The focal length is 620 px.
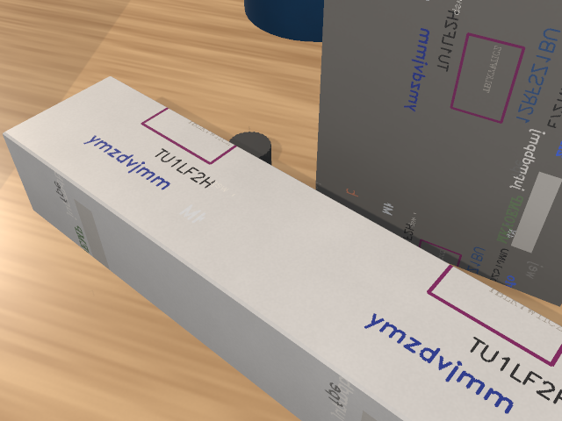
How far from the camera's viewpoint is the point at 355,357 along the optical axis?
14.8 cm

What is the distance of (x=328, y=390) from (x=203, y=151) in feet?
0.295

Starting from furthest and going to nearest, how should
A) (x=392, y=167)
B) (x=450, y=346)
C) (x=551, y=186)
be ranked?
1. (x=392, y=167)
2. (x=551, y=186)
3. (x=450, y=346)

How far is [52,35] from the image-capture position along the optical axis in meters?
0.336

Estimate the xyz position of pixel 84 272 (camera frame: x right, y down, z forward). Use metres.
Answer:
(-0.069, 0.022, 0.218)

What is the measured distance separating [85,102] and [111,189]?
5.0cm

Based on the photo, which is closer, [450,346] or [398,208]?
[450,346]

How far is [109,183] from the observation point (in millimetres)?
193

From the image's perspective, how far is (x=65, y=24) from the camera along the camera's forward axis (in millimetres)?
345

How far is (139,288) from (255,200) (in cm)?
5.4

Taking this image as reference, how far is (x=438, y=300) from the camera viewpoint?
0.160m

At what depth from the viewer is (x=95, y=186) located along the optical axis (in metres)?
0.192

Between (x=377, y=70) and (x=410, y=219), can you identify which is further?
(x=410, y=219)

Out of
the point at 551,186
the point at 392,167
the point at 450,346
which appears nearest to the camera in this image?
the point at 450,346

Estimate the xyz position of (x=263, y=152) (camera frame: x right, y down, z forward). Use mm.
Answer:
(-7, -23, 242)

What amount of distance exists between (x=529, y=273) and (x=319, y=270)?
79 mm

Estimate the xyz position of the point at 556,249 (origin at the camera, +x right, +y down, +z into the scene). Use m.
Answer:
(0.085, 0.012, 0.191)

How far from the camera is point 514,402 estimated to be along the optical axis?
5.51 inches

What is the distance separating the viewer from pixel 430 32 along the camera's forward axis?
16.7 cm

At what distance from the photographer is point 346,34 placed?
181 millimetres

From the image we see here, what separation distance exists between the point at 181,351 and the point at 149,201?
4.9 centimetres

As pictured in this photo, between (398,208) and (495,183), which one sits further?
(398,208)

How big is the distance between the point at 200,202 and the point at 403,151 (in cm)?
6.6
